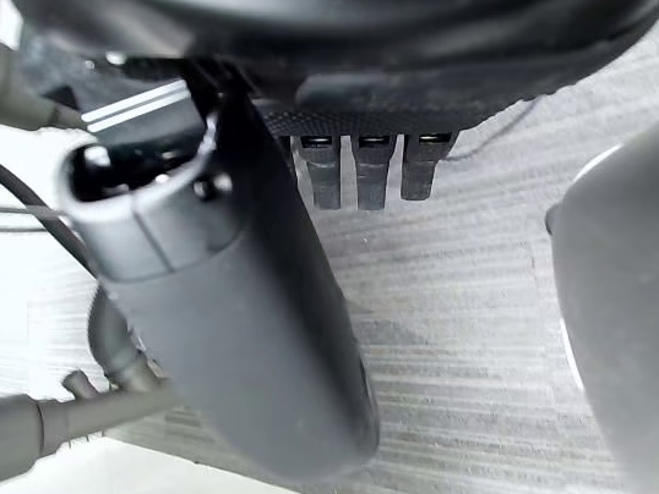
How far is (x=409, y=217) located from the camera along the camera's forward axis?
2.168 ft

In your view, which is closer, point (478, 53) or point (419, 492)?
point (478, 53)

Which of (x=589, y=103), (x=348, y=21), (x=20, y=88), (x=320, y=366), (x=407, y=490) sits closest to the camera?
(x=348, y=21)

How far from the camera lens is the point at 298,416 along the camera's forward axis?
0.070 m

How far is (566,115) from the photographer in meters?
0.528

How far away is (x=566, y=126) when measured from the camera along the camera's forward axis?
0.528m

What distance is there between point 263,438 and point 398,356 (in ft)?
2.056

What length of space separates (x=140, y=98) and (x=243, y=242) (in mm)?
24

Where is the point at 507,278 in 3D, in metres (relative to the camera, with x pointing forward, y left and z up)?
(0.570, -0.278, -0.049)

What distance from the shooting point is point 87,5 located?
4.2 cm

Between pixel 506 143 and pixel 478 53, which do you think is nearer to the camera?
pixel 478 53

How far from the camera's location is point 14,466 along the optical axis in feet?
1.137

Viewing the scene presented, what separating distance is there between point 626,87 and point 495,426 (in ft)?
1.744

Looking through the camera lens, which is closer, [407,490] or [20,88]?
[20,88]

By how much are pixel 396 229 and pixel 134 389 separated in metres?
0.463

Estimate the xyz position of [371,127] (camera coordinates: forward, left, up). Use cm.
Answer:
(9.2, -1.0, 3.0)

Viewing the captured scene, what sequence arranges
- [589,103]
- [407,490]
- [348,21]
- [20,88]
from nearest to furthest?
[348,21] < [20,88] < [589,103] < [407,490]

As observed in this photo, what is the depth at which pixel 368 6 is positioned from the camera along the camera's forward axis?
0.041 m

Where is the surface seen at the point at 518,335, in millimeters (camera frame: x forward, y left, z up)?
(560, -290, -137)

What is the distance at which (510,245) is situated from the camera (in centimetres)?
56.9

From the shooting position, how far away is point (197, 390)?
0.065 metres

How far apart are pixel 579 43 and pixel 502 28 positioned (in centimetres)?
1.5

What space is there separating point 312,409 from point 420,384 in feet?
2.054
